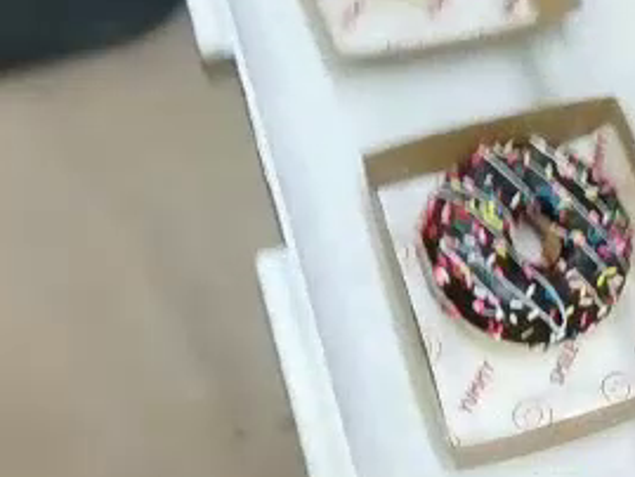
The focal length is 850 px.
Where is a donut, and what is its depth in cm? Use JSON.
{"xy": [544, 301], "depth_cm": 34.4}
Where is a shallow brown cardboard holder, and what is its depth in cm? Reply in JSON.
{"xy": [560, 123], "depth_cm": 37.8}
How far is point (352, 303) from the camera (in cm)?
37.8
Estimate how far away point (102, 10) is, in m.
0.41
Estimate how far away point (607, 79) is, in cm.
41.1
